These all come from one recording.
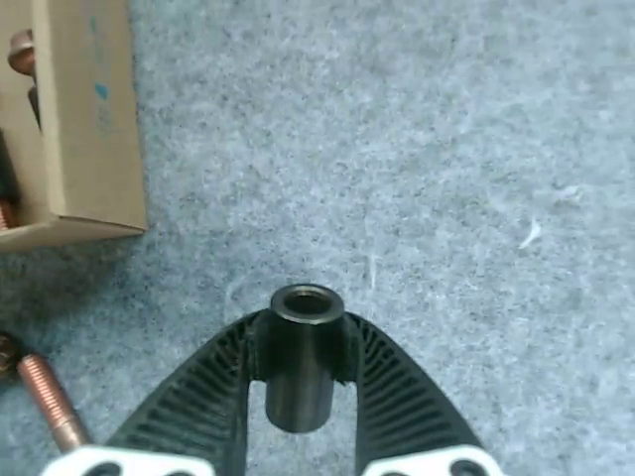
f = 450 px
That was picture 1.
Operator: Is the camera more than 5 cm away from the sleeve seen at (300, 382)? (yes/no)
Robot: Yes
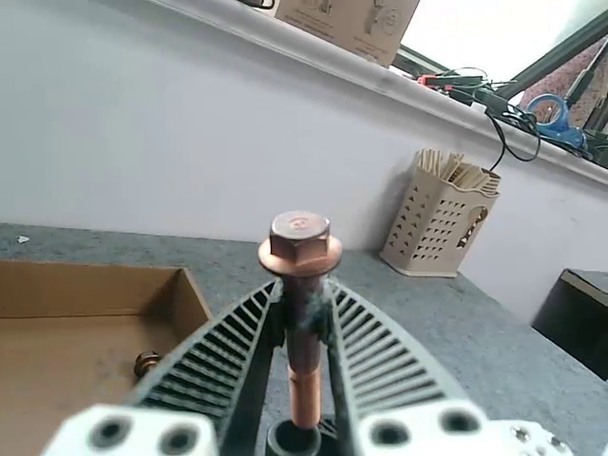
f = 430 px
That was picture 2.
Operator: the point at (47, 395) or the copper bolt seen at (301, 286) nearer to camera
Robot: The copper bolt seen at (301, 286)
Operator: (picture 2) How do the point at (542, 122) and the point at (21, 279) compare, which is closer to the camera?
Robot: The point at (21, 279)
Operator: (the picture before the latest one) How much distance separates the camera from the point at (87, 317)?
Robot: 17.6 cm
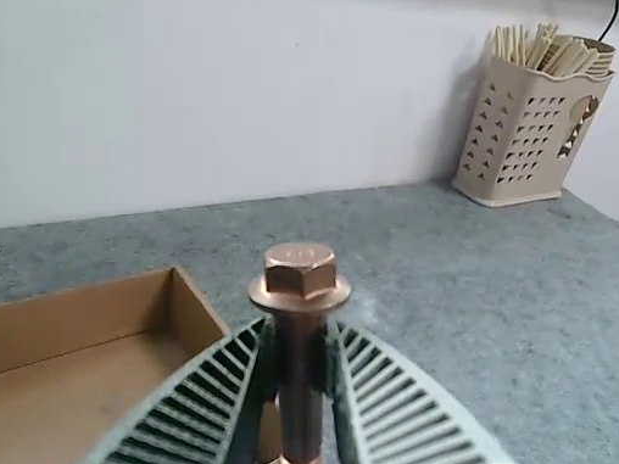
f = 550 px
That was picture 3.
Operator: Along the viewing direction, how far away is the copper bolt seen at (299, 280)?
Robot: 11.4 cm
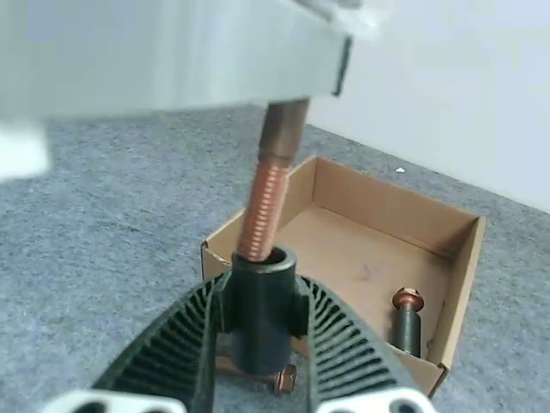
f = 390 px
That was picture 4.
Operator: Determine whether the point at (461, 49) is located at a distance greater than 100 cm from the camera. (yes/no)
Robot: No
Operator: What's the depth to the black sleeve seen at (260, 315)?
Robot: 10.7 cm
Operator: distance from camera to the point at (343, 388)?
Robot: 7.8 cm
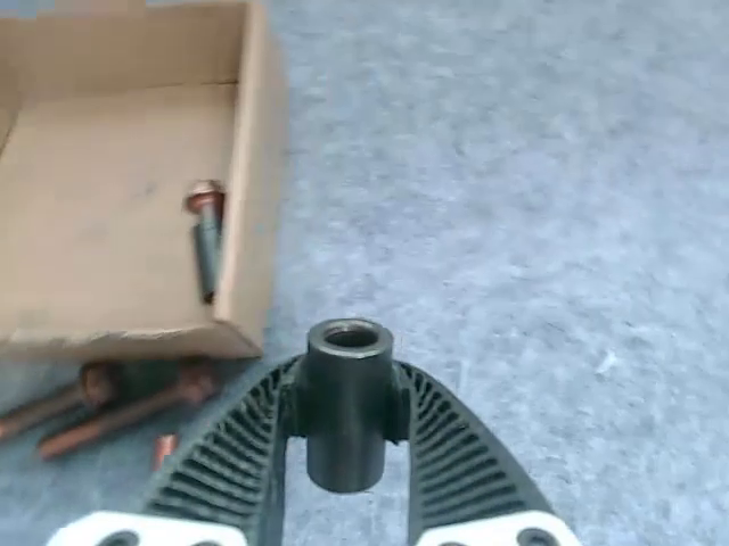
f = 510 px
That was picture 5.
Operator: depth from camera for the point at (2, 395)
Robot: 22.4 cm
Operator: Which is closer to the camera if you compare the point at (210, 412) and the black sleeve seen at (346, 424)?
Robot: The black sleeve seen at (346, 424)
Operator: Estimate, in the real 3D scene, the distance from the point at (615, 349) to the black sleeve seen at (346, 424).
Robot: 14.7 cm
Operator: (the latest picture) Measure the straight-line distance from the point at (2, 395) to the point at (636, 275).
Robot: 28.1 cm
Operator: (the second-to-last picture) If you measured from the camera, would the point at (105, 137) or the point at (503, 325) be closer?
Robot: The point at (503, 325)
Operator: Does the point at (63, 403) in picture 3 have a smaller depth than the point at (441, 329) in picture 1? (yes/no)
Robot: No
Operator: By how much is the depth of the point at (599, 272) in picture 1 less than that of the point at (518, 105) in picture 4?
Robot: 23.0 cm
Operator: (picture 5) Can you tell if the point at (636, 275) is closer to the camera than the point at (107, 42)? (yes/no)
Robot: Yes
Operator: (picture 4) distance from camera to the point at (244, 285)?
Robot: 10.5 cm
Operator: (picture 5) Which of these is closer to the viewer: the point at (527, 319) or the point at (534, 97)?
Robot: The point at (527, 319)
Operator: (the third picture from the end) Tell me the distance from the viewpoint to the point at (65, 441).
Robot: 29.8 cm
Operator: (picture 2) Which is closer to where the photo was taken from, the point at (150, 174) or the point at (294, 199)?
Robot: The point at (150, 174)
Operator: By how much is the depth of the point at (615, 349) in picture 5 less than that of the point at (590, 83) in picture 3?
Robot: 38.6 cm
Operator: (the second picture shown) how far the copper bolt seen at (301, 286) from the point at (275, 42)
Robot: 39.3 cm
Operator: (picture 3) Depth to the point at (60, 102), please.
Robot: 42.6 cm
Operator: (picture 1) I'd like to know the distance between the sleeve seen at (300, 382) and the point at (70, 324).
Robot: 11.7 cm
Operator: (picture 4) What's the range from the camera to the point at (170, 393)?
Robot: 7.6 cm
